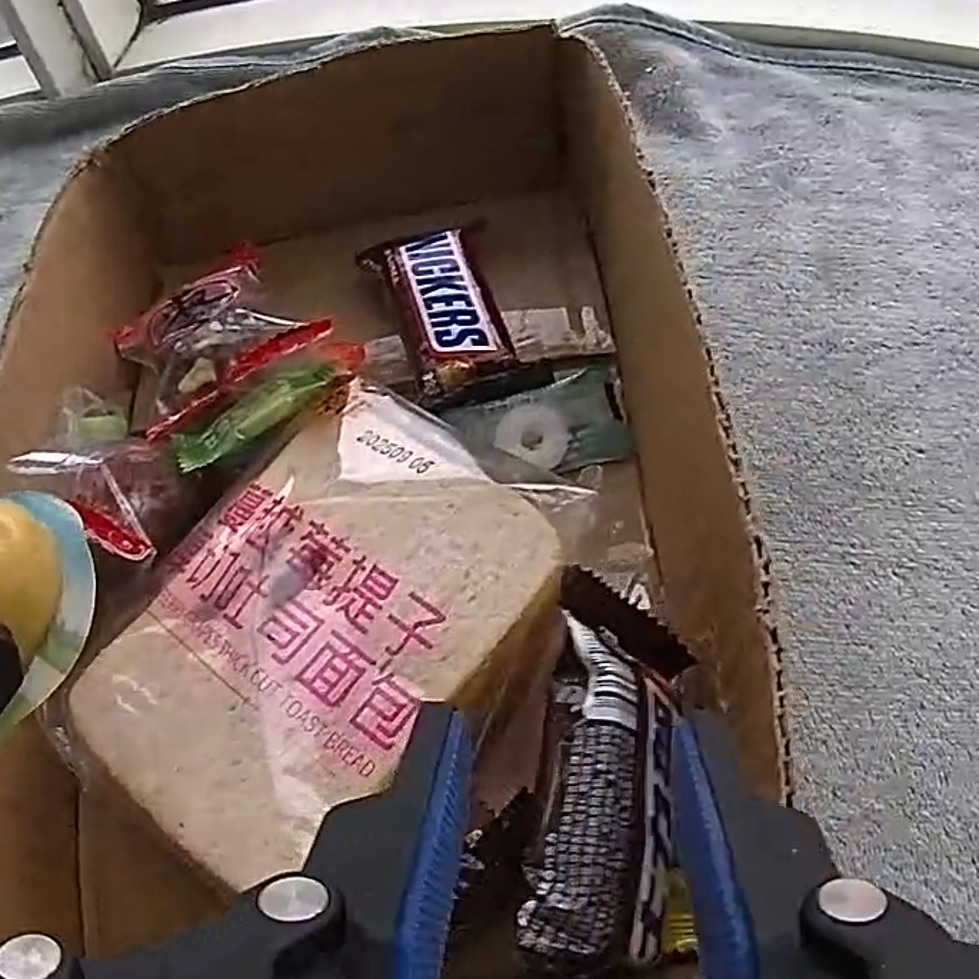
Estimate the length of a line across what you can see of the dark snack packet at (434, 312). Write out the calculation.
True size: about 2.6 cm
Endpoints: (400, 328), (486, 288)
Size in the image = sqrt((486 - 400)^2 + (328 - 288)^2) = 95 px
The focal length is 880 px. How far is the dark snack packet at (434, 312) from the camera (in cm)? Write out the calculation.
Depth = focal length * true size / size in the image = 880 * 2.6 / 95 = 24.1 cm
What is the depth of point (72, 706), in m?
0.174
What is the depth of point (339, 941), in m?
0.075
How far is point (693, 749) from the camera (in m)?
0.109
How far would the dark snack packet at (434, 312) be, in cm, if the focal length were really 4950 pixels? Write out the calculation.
Depth = focal length * true size / size in the image = 4950 * 2.6 / 95 = 135.5 cm
